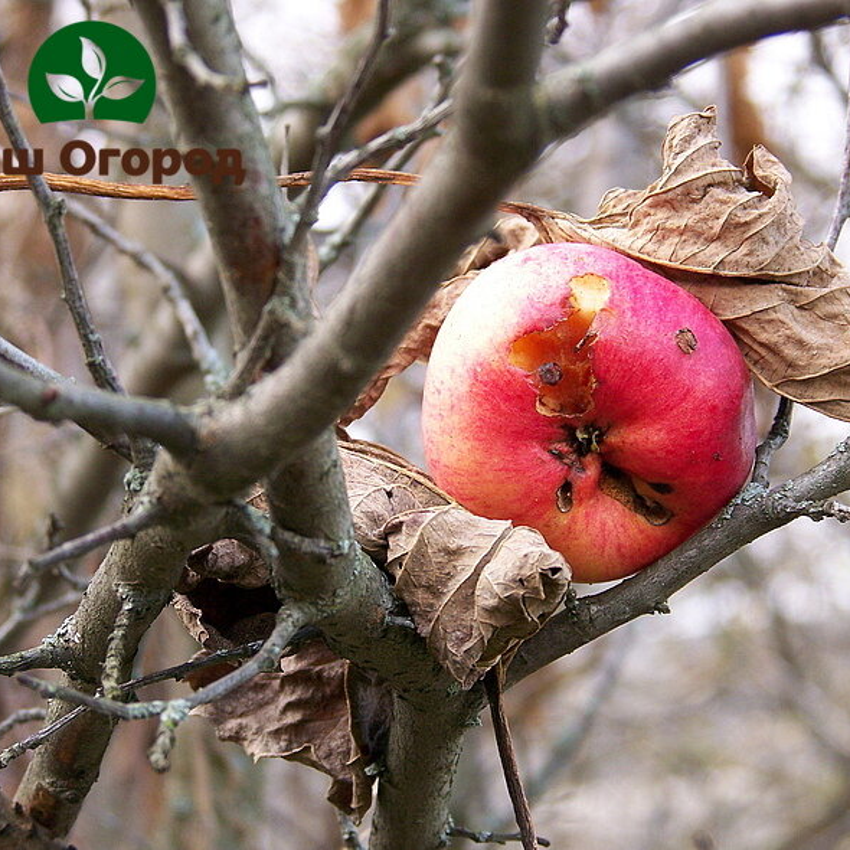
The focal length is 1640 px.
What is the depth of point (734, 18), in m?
0.219
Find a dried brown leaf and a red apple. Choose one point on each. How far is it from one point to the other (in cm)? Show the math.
Dried brown leaf: at (788, 293), depth ≈ 34.1 cm
Red apple: at (587, 405), depth ≈ 33.2 cm
Gap across the image ≈ 4.9 cm
Depth gap = 34.1 − 33.2 = 0.9 cm
Total distance = √(gap across the image² + depth gap²) = √(4.9² + 0.9²) = 5.0 cm
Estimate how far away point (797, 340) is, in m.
0.338
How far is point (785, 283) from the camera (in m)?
0.343
